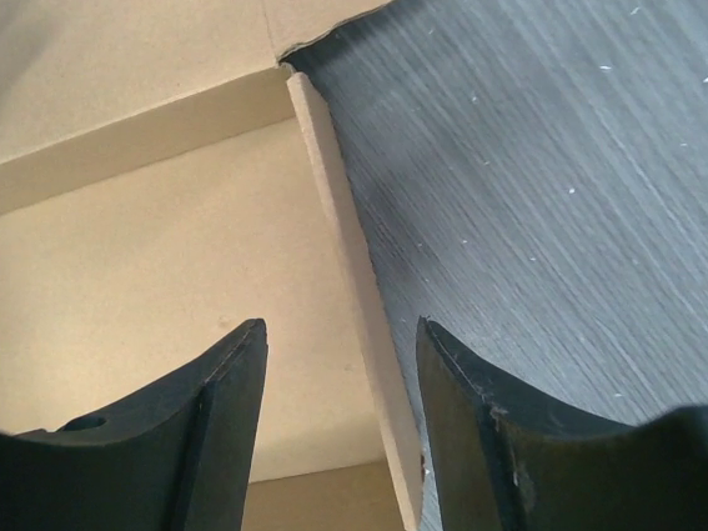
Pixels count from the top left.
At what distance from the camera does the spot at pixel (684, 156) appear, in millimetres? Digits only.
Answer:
216
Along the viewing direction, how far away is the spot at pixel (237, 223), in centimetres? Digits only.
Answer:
24.5
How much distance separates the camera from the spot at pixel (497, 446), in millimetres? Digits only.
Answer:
70
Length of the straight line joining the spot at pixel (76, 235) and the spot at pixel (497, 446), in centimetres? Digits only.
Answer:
25.6
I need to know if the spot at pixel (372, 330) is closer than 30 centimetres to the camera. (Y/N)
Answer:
Y
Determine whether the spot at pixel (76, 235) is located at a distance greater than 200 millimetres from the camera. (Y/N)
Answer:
Y
